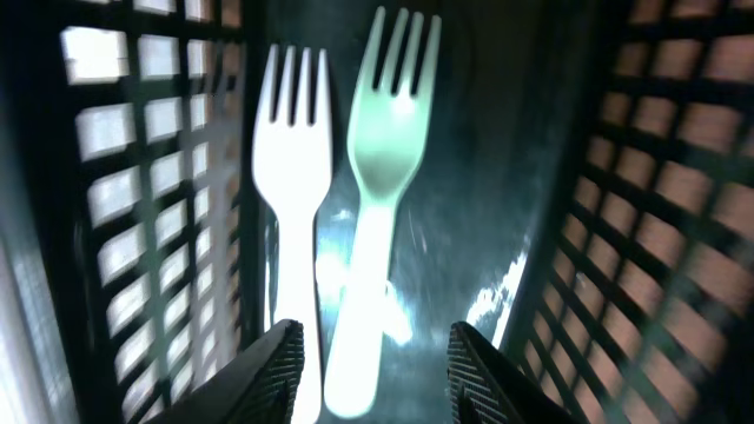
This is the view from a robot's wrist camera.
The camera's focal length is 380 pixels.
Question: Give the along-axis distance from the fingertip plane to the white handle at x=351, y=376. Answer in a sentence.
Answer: Measured along the approach axis, the fingertips are short of the white handle at x=351, y=376 by 4.6 centimeters.

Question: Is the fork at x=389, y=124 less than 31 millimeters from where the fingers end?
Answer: no

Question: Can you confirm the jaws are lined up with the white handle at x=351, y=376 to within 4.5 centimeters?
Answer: no

